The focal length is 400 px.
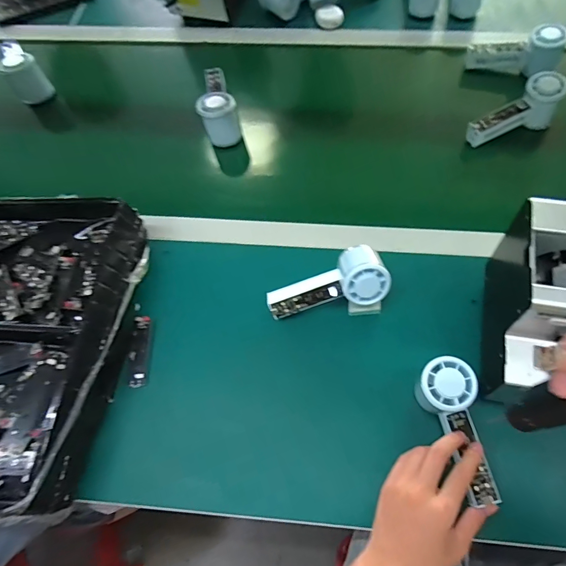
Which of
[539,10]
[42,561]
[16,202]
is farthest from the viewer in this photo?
[42,561]

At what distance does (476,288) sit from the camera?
491 mm

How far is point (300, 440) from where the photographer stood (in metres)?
0.496

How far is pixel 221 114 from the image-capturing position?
25.83 inches

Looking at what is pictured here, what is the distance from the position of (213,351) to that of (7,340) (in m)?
0.238

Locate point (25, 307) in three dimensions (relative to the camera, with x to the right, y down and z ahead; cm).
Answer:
(-30.6, 3.4, 51.9)

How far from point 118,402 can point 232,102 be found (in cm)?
46.8

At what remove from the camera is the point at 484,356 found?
0.442 meters

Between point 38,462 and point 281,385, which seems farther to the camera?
point 281,385

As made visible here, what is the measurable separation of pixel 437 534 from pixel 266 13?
0.915 m

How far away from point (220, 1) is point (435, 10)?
0.400 meters

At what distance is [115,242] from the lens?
541mm

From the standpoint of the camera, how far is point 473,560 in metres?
0.662

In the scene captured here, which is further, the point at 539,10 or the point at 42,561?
the point at 42,561

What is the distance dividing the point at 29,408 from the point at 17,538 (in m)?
0.348

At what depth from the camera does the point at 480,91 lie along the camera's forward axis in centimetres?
74.4

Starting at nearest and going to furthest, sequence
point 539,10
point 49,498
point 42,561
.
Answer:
point 49,498, point 539,10, point 42,561

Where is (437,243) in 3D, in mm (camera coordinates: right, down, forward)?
(214, -52, 526)

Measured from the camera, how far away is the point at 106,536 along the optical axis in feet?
3.355

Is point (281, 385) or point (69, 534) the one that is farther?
point (69, 534)

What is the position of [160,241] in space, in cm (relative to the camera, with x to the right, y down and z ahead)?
(-16.6, -5.3, 59.0)

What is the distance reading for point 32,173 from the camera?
74.11 inches

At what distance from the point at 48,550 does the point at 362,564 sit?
1009 mm
